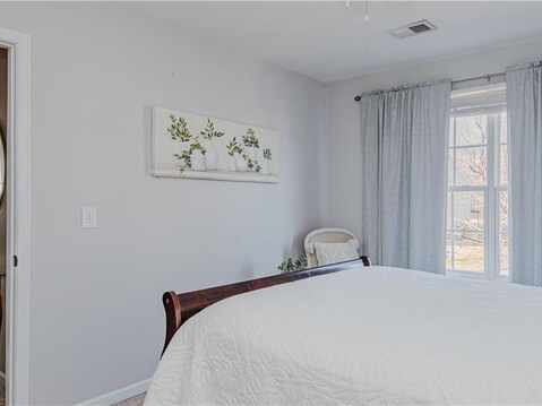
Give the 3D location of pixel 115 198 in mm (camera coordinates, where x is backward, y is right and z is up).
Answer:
(-2684, -898, 26)

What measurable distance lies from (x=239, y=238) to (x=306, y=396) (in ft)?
6.95

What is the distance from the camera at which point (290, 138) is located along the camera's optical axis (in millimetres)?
3892

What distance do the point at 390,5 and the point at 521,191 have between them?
1.59 m

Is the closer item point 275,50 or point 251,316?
point 251,316

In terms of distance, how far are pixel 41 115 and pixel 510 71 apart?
3033mm

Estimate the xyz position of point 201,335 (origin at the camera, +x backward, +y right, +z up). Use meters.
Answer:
(-1.68, -0.25, -0.49)

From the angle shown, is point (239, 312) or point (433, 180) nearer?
point (239, 312)

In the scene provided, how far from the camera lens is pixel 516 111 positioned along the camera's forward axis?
306 centimetres

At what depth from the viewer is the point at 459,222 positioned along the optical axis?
3.50 m

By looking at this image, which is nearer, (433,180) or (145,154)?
(145,154)

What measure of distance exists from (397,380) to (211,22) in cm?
247

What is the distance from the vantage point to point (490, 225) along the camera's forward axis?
331 cm

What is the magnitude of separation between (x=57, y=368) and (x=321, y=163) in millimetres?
2713

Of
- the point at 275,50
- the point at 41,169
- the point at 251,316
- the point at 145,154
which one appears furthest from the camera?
the point at 275,50

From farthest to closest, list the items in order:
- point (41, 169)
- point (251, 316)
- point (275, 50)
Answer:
point (275, 50) > point (41, 169) > point (251, 316)

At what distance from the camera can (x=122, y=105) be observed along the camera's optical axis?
2.71m

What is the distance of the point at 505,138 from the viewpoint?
3267 mm

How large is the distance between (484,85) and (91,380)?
3.31m

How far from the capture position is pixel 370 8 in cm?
263

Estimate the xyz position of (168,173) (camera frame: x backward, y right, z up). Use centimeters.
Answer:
(-289, -65, 19)

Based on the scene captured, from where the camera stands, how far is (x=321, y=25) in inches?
114

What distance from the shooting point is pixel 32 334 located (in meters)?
2.36
